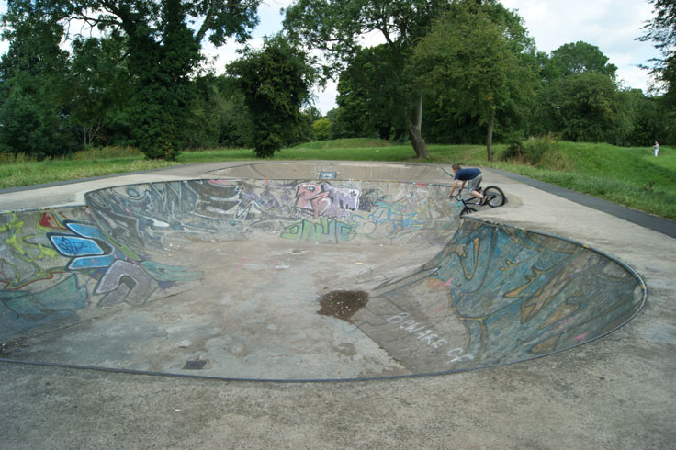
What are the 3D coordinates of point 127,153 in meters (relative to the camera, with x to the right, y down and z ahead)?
(-16.60, -5.61, 35.09)

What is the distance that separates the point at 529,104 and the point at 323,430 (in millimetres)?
37607

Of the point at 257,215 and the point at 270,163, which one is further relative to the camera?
the point at 270,163

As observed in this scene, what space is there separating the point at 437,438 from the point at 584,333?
2.63 m

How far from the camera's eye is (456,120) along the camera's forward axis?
4766 centimetres

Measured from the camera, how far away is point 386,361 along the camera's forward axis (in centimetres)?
608

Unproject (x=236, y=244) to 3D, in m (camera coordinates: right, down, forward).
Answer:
(-2.98, 0.58, 13.09)

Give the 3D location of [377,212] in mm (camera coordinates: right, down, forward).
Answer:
(1336, -415, 14906)

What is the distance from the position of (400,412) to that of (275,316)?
523cm

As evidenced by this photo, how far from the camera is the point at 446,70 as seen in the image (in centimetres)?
2458

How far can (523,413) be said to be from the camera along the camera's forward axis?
104 inches

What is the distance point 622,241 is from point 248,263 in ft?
26.1

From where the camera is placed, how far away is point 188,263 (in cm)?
1091

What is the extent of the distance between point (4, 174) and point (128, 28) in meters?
11.0

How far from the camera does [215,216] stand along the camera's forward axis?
14555mm

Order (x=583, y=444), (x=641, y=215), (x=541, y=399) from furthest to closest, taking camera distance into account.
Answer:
(x=641, y=215)
(x=541, y=399)
(x=583, y=444)

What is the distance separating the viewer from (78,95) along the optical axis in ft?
87.5

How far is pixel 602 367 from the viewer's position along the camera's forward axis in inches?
123

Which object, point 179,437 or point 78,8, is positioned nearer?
point 179,437

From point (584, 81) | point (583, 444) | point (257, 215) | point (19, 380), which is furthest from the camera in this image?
point (584, 81)

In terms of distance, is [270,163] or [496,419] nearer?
[496,419]

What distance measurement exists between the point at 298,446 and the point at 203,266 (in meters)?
8.80

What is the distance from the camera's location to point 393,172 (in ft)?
76.8
